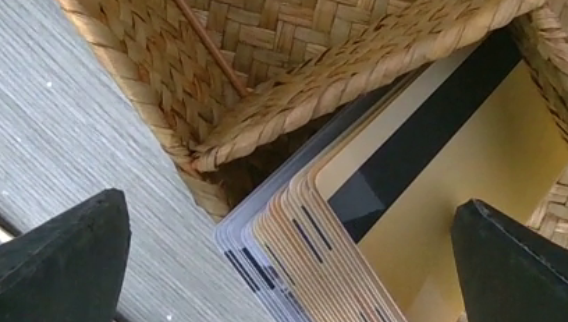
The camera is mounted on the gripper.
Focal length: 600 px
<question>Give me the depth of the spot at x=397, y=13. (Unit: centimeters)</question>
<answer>It's roughly 18cm from the lens.</answer>
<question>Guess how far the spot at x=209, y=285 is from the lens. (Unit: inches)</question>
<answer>About 9in from the camera.</answer>
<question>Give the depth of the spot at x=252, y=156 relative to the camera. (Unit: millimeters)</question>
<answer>Roughly 162mm from the viewpoint.</answer>
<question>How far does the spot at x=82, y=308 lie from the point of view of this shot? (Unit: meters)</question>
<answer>Approximately 0.12m.</answer>
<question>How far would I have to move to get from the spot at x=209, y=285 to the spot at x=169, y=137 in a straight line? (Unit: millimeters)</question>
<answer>I'd say 105mm.</answer>
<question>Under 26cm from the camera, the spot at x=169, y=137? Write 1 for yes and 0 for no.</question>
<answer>1</answer>
